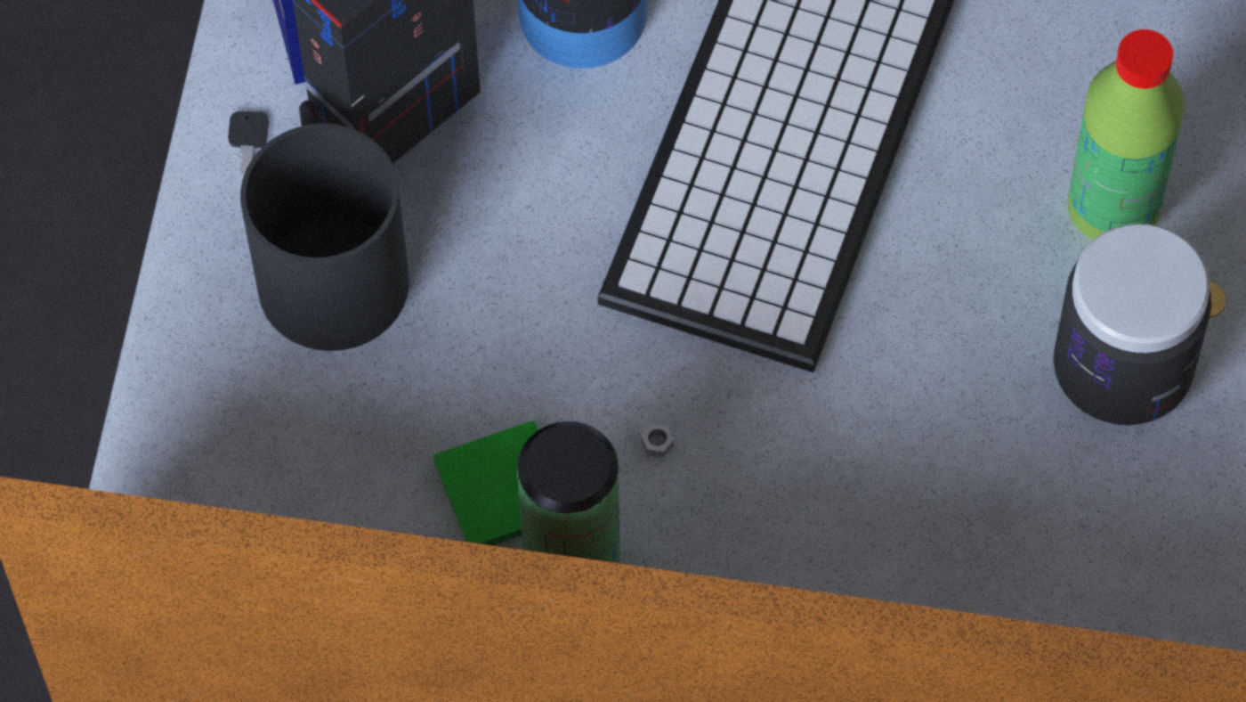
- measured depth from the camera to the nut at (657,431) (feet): 7.5
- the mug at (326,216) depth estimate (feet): 7.7
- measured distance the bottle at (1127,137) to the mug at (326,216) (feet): 1.5
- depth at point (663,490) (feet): 7.4
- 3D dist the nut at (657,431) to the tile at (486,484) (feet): 0.3
